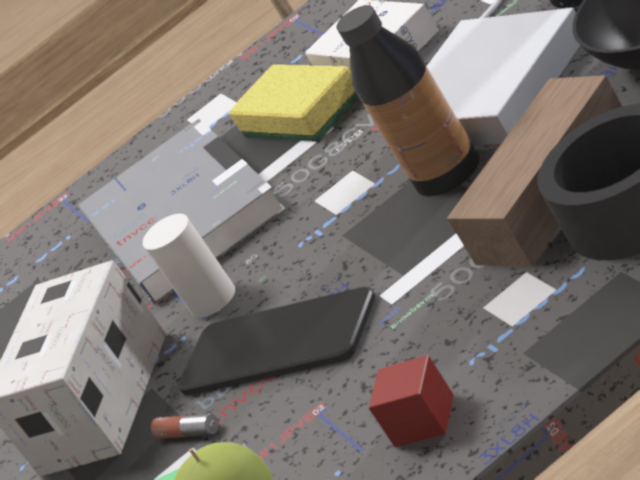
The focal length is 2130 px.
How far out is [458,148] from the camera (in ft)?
4.985

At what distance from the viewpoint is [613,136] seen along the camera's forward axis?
1.406 metres

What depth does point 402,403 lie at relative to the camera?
4.260 ft

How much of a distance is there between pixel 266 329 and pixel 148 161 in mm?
316

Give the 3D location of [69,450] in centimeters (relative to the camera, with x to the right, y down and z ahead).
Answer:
(-17.5, 14.7, 148.5)

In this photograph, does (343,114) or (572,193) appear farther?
(343,114)

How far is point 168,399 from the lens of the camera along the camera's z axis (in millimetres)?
1502

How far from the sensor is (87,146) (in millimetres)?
3637

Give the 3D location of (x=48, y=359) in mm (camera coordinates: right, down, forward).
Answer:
(-188, 83, 1471)

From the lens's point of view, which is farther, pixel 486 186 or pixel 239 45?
pixel 239 45

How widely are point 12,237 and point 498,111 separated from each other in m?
0.509

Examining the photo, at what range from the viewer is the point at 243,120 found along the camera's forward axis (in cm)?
173.8

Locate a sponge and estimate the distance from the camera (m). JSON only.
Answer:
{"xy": [295, 103], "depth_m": 1.695}

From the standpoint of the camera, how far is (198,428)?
143.4cm

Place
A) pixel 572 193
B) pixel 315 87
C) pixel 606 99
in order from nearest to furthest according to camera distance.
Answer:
pixel 572 193
pixel 606 99
pixel 315 87

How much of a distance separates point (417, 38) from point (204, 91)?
0.776 ft

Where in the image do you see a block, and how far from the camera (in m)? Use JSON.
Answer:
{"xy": [509, 181], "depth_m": 1.413}

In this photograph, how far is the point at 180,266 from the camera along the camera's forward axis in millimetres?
1539

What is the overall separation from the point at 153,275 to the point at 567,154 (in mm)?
368
